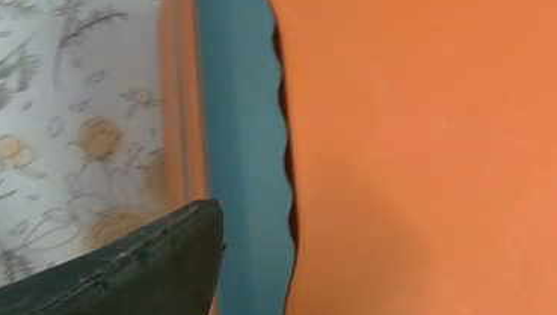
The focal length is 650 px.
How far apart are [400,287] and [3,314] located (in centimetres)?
13.0

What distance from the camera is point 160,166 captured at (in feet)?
1.133

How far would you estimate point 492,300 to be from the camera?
0.671 ft

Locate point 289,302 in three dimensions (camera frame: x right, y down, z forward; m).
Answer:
(0.004, 0.041, 0.190)

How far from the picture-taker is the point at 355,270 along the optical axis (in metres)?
0.196

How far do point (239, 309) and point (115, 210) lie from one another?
16.5cm

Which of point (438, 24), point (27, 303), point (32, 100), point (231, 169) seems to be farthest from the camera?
point (32, 100)

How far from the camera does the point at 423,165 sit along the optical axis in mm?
207

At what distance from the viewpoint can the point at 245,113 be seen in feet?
0.642

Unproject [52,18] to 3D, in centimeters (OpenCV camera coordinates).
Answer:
(-10.8, -6.9, 34.6)

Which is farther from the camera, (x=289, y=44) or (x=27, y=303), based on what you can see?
(x=289, y=44)

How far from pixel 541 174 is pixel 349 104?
75 mm

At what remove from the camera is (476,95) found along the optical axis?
0.217 meters

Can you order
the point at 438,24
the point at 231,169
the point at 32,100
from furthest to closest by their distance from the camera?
the point at 32,100, the point at 438,24, the point at 231,169

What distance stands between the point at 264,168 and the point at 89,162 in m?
0.167

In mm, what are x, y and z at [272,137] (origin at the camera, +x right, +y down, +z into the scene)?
(-1, -6, 196)

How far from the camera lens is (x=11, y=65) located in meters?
0.338

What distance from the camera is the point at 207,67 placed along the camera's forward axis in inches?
7.79

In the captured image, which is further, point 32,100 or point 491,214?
point 32,100

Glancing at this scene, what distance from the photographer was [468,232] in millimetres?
207

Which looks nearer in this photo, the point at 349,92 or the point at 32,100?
the point at 349,92

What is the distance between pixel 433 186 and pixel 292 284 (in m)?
0.055

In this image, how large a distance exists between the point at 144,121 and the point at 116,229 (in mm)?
55
